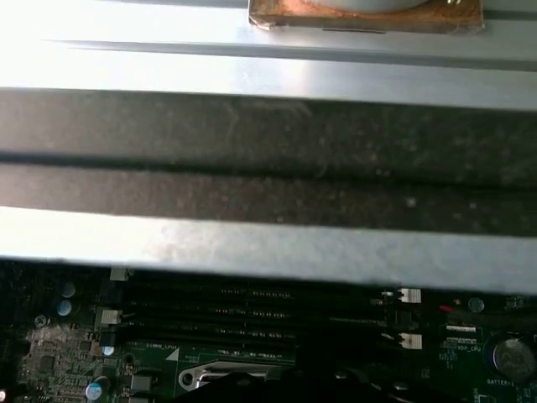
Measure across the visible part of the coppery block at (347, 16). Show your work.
Actual size ≈ 15.7 cm
Edges: (248, 16), (482, 16)
Size in the image = 482 - 248 = 234 px
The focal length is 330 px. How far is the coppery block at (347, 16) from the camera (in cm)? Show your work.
Depth = focal length · actual size / size in the image = 330 · 15.7 / 234 = 22.1 cm
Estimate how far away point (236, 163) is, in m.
0.034
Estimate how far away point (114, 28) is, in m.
0.235
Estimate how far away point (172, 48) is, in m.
0.231
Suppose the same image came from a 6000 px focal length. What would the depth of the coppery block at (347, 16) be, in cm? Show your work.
Depth = focal length · actual size / size in the image = 6000 · 15.7 / 234 = 402.6 cm
